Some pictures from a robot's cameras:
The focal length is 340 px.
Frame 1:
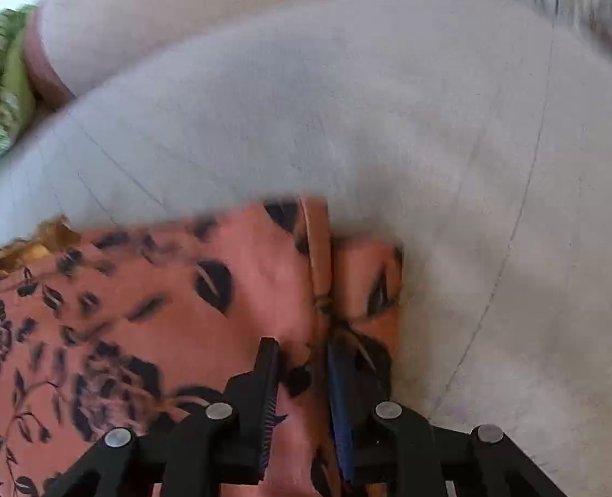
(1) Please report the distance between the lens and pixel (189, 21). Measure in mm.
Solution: It's about 367 millimetres away.
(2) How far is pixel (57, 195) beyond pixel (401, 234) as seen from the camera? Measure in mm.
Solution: Approximately 110 millimetres.
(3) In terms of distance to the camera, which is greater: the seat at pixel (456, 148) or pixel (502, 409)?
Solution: It's the seat at pixel (456, 148).
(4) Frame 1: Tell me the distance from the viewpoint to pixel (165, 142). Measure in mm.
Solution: About 251 millimetres.
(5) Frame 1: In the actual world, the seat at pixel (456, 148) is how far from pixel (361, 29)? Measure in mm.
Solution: 174 millimetres
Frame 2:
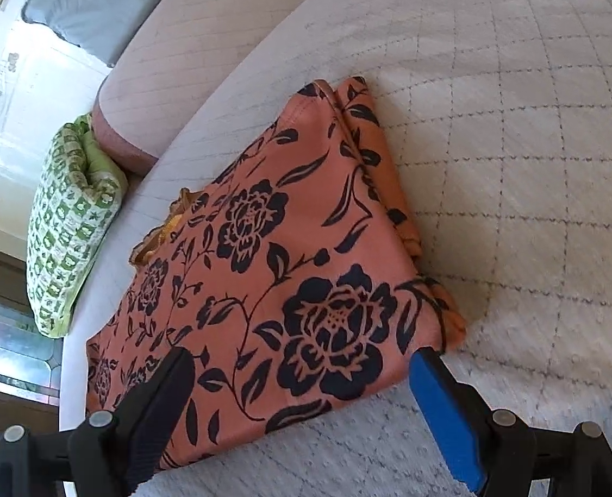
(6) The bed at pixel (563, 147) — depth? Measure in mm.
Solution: About 124 millimetres from the camera.
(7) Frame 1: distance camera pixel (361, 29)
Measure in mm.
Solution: 263 millimetres, roughly.
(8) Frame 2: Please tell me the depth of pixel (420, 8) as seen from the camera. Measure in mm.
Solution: About 237 millimetres from the camera.
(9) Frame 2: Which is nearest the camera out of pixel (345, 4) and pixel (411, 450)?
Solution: Pixel (411, 450) is in front.
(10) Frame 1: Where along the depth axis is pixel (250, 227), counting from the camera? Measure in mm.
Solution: That's 158 millimetres.
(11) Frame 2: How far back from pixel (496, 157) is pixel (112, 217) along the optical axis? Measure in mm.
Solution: 501 millimetres farther.
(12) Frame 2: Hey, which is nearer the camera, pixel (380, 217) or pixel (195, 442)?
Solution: Pixel (380, 217), it seems.
